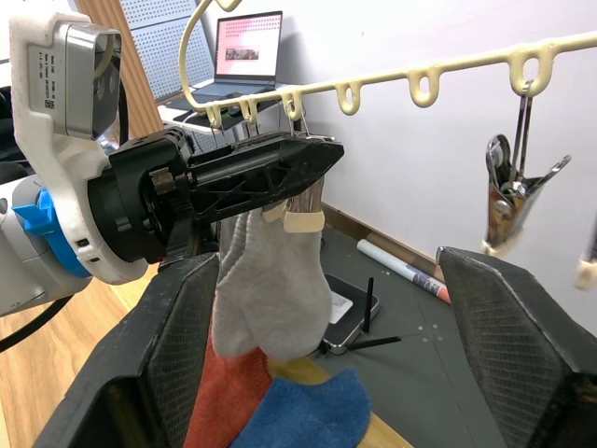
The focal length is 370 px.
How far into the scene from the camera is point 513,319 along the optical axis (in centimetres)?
7.1

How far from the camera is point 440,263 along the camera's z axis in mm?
109

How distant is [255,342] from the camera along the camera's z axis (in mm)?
271

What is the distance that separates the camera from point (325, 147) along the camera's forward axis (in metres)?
0.156

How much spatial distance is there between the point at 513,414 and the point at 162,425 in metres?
0.066

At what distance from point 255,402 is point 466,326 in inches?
10.01

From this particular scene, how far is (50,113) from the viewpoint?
132 mm

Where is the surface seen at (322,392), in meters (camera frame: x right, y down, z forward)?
(0.019, 0.133, 0.285)

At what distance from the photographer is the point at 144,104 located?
17.43 inches

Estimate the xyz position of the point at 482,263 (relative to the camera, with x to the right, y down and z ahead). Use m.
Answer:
(0.043, 0.010, 0.084)

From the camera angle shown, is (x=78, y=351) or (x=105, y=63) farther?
(x=78, y=351)

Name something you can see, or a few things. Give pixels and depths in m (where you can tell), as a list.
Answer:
- light grey sock (270,288)
- laptop (247,55): 1.210 m

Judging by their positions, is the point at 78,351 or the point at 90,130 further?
the point at 78,351

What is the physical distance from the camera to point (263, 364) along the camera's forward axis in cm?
32.5

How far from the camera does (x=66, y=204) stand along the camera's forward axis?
0.475ft

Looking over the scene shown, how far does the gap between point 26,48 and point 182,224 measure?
0.261ft

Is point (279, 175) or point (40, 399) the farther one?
point (40, 399)

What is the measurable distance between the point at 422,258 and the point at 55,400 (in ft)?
3.471
